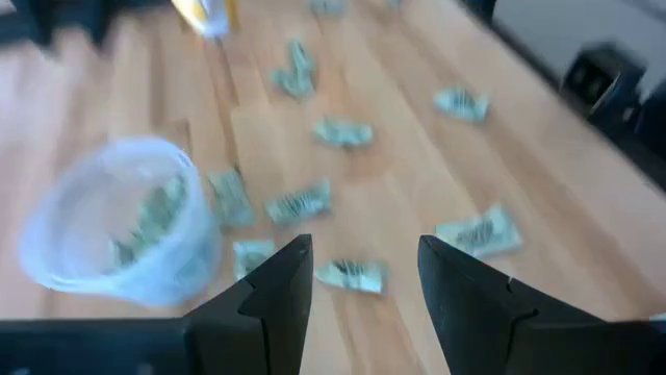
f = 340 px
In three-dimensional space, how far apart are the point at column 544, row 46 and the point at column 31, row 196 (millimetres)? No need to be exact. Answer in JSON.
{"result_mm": 558}
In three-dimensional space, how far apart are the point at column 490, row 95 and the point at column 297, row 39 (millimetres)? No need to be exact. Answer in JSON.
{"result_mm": 242}
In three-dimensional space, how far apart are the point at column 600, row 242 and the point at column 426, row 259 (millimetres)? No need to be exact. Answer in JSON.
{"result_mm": 227}
